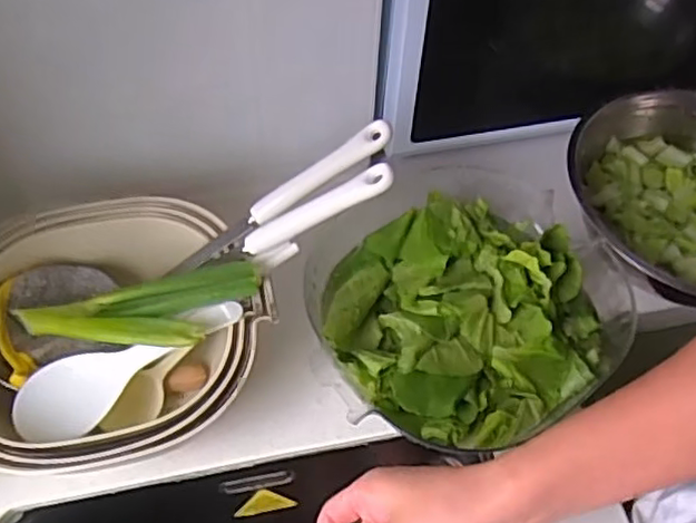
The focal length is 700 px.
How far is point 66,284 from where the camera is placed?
0.575m

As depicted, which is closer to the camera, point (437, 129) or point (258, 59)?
point (258, 59)

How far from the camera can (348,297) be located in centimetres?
57.0

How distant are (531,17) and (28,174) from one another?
21.52 inches

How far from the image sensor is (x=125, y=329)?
0.508 m

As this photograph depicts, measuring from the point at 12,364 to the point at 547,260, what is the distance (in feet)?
1.386

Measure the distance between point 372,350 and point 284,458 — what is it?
0.374 ft

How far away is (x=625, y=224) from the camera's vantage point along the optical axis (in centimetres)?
65.7

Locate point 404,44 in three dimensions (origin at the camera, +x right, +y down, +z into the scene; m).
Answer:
(0.050, -0.190, 0.614)

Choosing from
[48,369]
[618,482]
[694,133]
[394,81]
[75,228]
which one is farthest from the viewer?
[694,133]

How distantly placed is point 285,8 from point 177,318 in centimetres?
26.2

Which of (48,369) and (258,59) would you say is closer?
(48,369)

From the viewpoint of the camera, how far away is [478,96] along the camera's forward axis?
694mm

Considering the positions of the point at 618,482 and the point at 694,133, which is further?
the point at 694,133

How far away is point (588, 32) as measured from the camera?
79.3 cm

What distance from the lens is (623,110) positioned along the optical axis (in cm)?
70.3

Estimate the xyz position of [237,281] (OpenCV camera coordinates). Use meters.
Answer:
(-0.081, 0.015, 0.518)

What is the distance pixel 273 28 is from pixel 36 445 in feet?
1.195

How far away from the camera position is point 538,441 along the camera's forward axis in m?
0.412

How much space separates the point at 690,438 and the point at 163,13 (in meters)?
0.477

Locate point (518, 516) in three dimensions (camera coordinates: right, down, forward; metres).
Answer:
(0.099, 0.148, 0.405)

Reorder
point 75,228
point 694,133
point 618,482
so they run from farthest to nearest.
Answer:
point 694,133
point 75,228
point 618,482

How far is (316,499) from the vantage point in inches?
27.51
